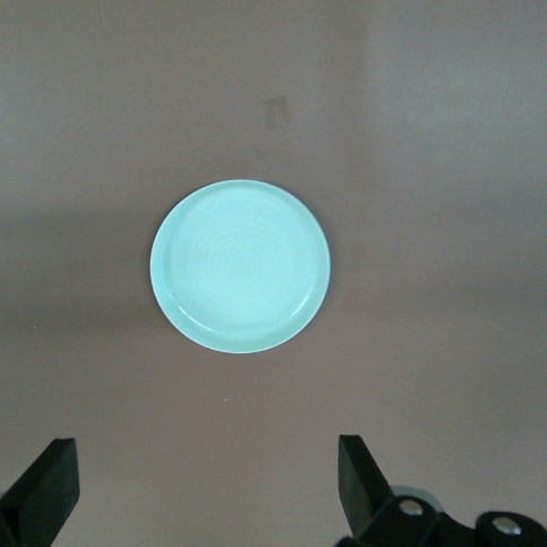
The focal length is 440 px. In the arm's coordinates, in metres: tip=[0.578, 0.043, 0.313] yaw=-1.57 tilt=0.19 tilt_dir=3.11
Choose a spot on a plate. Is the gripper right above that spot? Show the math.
Plate: pixel (241, 259)
Going straight down, the gripper lands at: (229, 256)
Error right in the picture ~ 0.012 m
Error up in the picture ~ -0.003 m
Picture right, in the arm's axes = (cos(yaw), sin(yaw)) = (cos(-1.57), sin(-1.57)) = (0.001, -1.000)
Picture up, in the arm's axes = (-sin(yaw), cos(yaw)) = (1.000, 0.001)
Move = error right * picture right + error up * picture up = 0.012 * (0.001, -1.000) + (-0.003) * (1.000, 0.001) = (-0.003, -0.012) m
Goal = tip + move = (0.578, 0.043) + (-0.003, -0.012) = (0.575, 0.031) m
Distance to move = sqrt((-0.003)**2 + (-0.012)**2) = 0.012 m
Lined up (within 0.02 m)? 0.012 < 0.02, so yes
